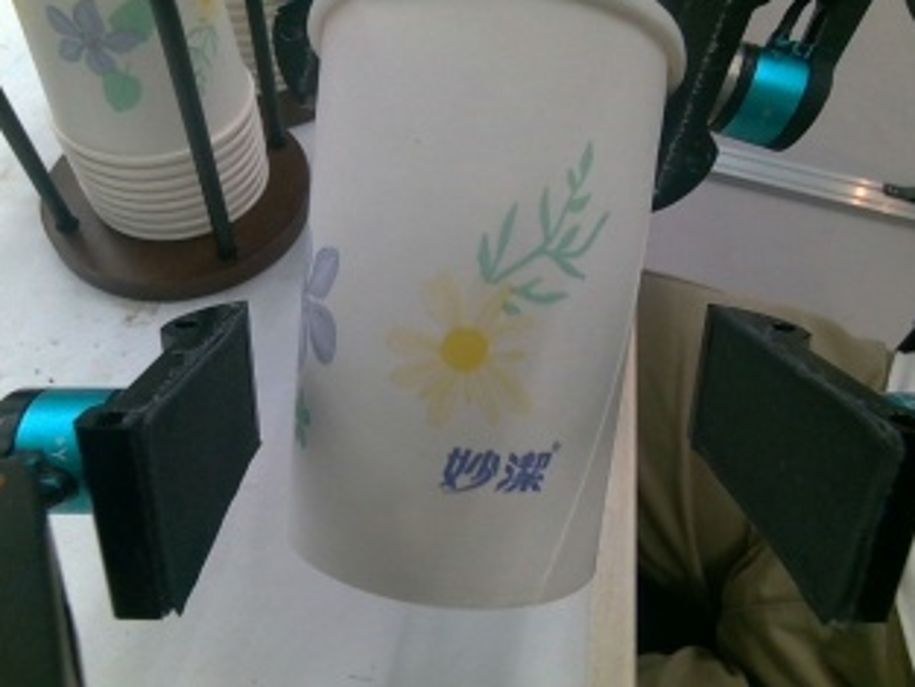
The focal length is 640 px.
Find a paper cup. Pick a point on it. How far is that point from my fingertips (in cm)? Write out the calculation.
Where the fingertips would meet: pixel (472, 378), depth ≈ 11.4 cm
Paper cup: pixel (489, 138), depth ≈ 8.2 cm
Ahead = object depth - fingertip depth = 8.2 - 11.4 = -3.2 cm
Right of the fingertips ≈ 0.0 cm
Down from the fingertips ≈ -3.3 cm
Distance = sqrt(ahead^2 + right^2 + down^2) = sqrt((-3.2)^2 + 0.0^2 + (-3.3)^2) = 4.6 cm
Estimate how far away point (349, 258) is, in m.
0.090
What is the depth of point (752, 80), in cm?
10.5
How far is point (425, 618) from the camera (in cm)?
18.5
